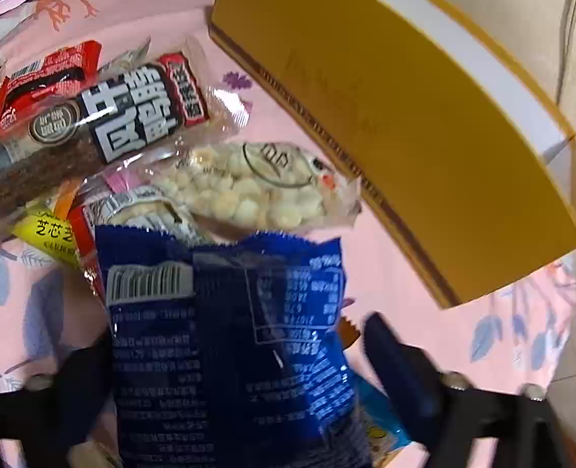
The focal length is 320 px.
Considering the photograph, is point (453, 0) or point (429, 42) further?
point (453, 0)

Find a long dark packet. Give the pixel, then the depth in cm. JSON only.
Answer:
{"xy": [73, 133], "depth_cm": 11.1}

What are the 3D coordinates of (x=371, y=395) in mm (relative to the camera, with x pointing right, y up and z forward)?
(38, -69, 121)

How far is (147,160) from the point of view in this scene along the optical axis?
5.81 inches

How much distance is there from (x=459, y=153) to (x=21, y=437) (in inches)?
8.08

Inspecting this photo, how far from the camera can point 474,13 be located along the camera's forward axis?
0.994ft

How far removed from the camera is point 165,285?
3.48 inches

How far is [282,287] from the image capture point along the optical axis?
9.5 centimetres

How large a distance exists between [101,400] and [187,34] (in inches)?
12.37

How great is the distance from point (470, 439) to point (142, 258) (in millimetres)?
110

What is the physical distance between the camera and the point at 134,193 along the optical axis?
0.133 metres

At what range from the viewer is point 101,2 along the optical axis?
0.251 meters

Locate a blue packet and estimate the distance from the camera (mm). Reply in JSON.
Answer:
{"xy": [232, 357], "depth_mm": 82}

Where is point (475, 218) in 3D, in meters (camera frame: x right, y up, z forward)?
(0.107, 0.008, 0.156)

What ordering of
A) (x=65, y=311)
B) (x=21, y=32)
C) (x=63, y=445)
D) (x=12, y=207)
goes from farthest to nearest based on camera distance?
1. (x=21, y=32)
2. (x=65, y=311)
3. (x=12, y=207)
4. (x=63, y=445)

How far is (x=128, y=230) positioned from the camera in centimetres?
10.2

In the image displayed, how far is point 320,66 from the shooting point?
0.189 m

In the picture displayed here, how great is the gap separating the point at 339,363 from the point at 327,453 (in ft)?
0.102

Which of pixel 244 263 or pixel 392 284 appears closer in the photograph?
pixel 244 263

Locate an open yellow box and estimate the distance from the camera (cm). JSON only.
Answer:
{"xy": [405, 127], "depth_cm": 16.6}
